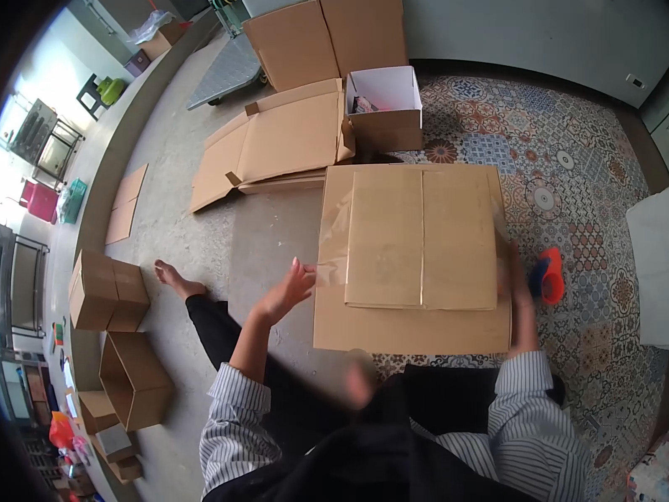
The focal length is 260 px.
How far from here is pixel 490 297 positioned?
9.55 inches

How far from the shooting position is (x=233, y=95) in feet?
3.371

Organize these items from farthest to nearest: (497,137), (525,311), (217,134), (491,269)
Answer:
(217,134) > (497,137) > (525,311) > (491,269)

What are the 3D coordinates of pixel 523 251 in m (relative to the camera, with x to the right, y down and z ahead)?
(0.486, -0.003, 0.534)

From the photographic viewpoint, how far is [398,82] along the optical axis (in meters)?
0.600

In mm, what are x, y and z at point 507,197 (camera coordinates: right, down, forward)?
(471, -155, 581)

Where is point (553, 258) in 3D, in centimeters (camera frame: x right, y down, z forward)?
(52.5, 1.4, 45.6)

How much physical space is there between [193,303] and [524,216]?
39.46 inches

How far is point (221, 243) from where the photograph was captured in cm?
82.8

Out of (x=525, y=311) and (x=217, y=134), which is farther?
(x=217, y=134)

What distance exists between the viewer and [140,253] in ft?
3.226

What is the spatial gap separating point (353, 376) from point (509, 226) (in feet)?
1.814

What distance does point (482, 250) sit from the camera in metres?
0.255

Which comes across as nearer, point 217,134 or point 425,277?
point 425,277

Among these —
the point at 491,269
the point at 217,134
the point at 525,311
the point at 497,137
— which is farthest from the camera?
the point at 217,134

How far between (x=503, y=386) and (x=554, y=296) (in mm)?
304

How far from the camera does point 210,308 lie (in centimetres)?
69.2

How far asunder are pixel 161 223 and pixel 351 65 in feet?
3.300

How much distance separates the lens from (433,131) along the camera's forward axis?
26.92 inches

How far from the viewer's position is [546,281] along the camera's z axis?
446mm

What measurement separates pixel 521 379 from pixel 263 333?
42.0 cm

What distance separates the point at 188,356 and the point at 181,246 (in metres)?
0.417
